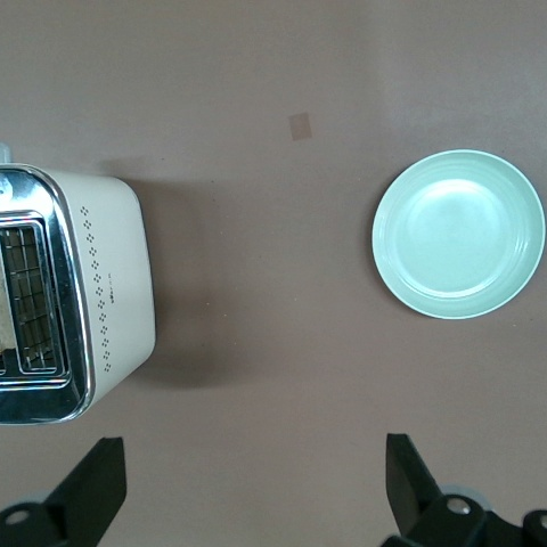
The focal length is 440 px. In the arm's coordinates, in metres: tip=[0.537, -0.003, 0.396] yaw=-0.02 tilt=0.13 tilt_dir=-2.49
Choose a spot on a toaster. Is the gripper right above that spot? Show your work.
Toaster: pixel (63, 234)
Where the gripper would land: (310, 273)
Gap right in the picture ~ -0.212 m
Gap up in the picture ~ 0.065 m
Picture right, in the arm's axes = (cos(yaw), sin(yaw)) = (cos(-0.02), sin(-0.02)) = (1.000, -0.020)
Picture up, in the arm's axes = (-sin(yaw), cos(yaw)) = (0.020, 1.000)
Move = gap right * picture right + gap up * picture up = -0.212 * (1.000, -0.020) + 0.065 * (0.020, 1.000) = (-0.211, 0.069) m
New position = tip + move = (0.537, -0.003) + (-0.211, 0.069) = (0.326, 0.066) m
Distance to move = sqrt((-0.211)**2 + 0.069**2) = 0.222 m
Lined up (within 0.02 m)? 0.222 >= 0.02, so no
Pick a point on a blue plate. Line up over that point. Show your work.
Blue plate: pixel (458, 236)
Where the gripper would land: (310, 273)
Gap right in the picture ~ 0.180 m
Gap up in the picture ~ 0.046 m
Picture right, in the arm's axes = (cos(yaw), sin(yaw)) = (cos(-0.02), sin(-0.02)) = (1.000, -0.020)
Picture up, in the arm's axes = (-sin(yaw), cos(yaw)) = (0.020, 1.000)
Move = gap right * picture right + gap up * picture up = 0.180 * (1.000, -0.020) + 0.046 * (0.020, 1.000) = (0.181, 0.042) m
New position = tip + move = (0.537, -0.003) + (0.181, 0.042) = (0.718, 0.039) m
Distance to move = sqrt(0.181**2 + 0.042**2) = 0.186 m
Already lined up (within 0.02 m)? 0.186 >= 0.02, so no
